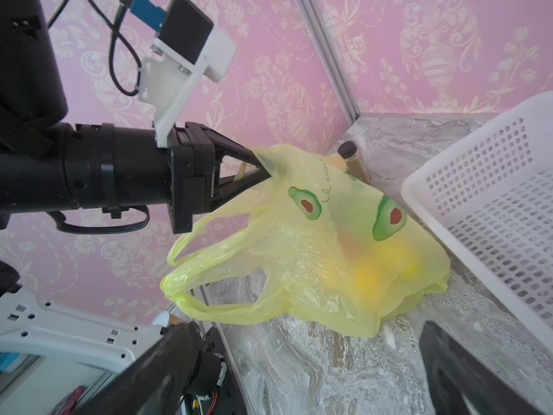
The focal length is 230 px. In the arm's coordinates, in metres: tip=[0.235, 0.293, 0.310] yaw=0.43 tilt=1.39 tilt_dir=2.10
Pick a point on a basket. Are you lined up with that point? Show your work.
Basket: pixel (523, 196)
Where the gripper would land if lowered straight down: below the picture
Offset right in the picture: about 0.245 m
Offset up in the picture: about 0.245 m
Picture right, in the arm's axes = (cos(yaw), sin(yaw)) = (cos(0.43), sin(0.43)) = (0.909, 0.417)
Picture up, in the arm's axes = (-sin(yaw), cos(yaw)) = (-0.417, 0.909)
Move = offset right * picture right + offset up * picture up = 0.245 * (0.909, 0.417) + 0.245 * (-0.417, 0.909) = (0.121, 0.325) m
Target = tip + move = (0.235, 0.293) + (0.121, 0.325) = (0.356, 0.618) m
Length of the move = sqrt(0.121^2 + 0.325^2) = 0.347 m
Lined up (within 0.02 m)? 0.347 >= 0.02, so no
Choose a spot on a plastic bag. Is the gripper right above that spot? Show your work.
Plastic bag: pixel (320, 219)
Where the gripper would land if lowered straight down: below the picture
Offset right in the picture: about -0.013 m
Offset up in the picture: about 0.132 m
Picture right, in the arm's axes = (cos(yaw), sin(yaw)) = (cos(0.43), sin(0.43)) = (0.909, 0.417)
Picture up, in the arm's axes = (-sin(yaw), cos(yaw)) = (-0.417, 0.909)
Move = offset right * picture right + offset up * picture up = -0.013 * (0.909, 0.417) + 0.132 * (-0.417, 0.909) = (-0.067, 0.115) m
Target = tip + move = (0.235, 0.293) + (-0.067, 0.115) = (0.168, 0.408) m
Length of the move = sqrt((-0.067)^2 + 0.115^2) = 0.133 m
Lined up (within 0.02 m)? 0.133 >= 0.02, so no
